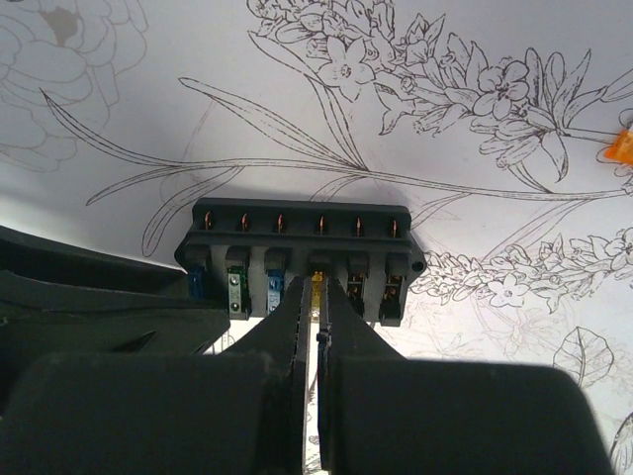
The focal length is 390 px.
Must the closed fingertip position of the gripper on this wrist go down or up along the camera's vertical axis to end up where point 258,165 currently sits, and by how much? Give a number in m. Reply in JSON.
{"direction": "up", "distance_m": 0.049}

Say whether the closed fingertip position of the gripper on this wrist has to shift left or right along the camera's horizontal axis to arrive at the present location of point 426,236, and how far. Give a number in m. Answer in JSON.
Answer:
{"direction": "right", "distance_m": 0.055}

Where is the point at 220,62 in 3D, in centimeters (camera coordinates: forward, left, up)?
(14.8, 3.8, 6.8)

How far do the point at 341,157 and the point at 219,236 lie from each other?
0.060m

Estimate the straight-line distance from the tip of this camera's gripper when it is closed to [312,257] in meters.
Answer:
0.012

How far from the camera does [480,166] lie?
0.165 m

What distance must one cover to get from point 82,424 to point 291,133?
0.464 feet

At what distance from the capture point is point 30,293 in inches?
3.62

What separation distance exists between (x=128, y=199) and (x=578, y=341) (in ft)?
0.780

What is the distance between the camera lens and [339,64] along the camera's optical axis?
0.484 ft

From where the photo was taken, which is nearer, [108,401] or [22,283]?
[108,401]

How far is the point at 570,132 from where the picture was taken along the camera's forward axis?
0.158 m

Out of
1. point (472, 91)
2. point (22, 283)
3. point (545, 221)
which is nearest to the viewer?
point (22, 283)

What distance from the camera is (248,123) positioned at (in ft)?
0.517

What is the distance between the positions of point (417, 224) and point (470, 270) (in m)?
0.037

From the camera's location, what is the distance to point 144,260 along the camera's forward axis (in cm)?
18.6

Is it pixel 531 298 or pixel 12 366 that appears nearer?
pixel 12 366

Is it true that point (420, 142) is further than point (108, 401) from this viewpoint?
Yes

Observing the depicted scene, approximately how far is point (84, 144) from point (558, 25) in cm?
19.2

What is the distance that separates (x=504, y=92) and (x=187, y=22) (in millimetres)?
124

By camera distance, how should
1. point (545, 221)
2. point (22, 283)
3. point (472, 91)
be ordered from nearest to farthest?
point (22, 283) → point (472, 91) → point (545, 221)

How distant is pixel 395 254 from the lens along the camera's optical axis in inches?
6.06

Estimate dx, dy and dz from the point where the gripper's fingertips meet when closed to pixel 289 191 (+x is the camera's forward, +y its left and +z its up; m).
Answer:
(0.021, 0.008, 0.039)

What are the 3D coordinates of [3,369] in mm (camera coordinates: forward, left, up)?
(98, 80, -33)

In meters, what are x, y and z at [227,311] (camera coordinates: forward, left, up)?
(0.159, 0.037, -0.029)

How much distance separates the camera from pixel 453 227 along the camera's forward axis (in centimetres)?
17.7

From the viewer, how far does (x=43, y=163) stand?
0.544 ft
